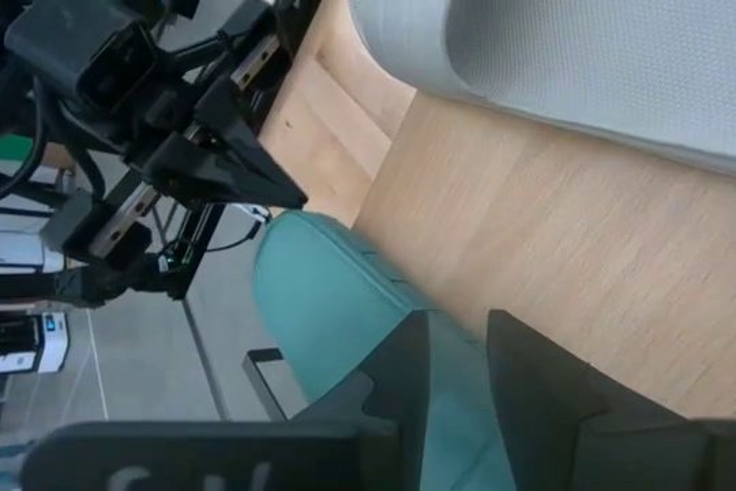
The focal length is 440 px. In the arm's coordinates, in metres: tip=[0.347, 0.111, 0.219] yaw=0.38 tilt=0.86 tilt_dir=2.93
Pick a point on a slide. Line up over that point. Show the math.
Slide: at (315, 300)
Where the gripper would land: (597, 309)
Gap right in the image ≈ -0.138 m
Gap up in the image ≈ 0.000 m
Image right, in the arm's axes = (cos(yaw), sin(yaw)) = (cos(0.38), sin(0.38)) = (0.929, 0.371)
Image up, in the arm's axes = (-sin(yaw), cos(yaw)) = (-0.371, 0.929)
Move = gap right × image right + gap up × image up = -0.138 × (0.929, 0.371) + 0.000 × (-0.371, 0.929) = (-0.128, -0.051) m
Target = tip + move = (0.347, 0.111) + (-0.128, -0.051) = (0.219, 0.060) m
Distance to move = √((-0.128)² + (-0.051)²) = 0.138 m
Lined up before the move (within 0.02 m)? 0.138 ≥ 0.02, so no
